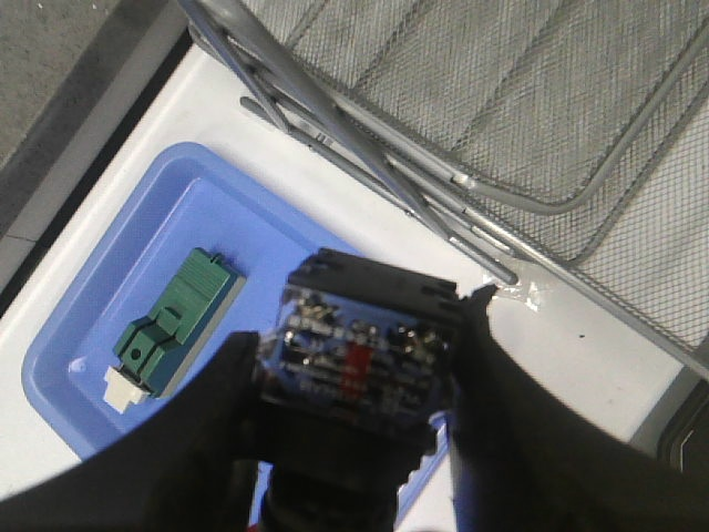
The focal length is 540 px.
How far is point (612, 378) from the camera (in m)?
0.37
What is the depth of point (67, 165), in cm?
48.1
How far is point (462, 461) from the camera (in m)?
0.10
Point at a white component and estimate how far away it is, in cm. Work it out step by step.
Position in the image: (122, 392)
Opposite edges: (111, 405), (128, 380)
Apparent span = sqrt((128 - 111)**2 + (405 - 380)**2) = 30 px
Real span ~ 2.5 cm
Distance from the camera = focal length * real span / apparent span = 540 * 2.5 / 30 = 45.0 cm
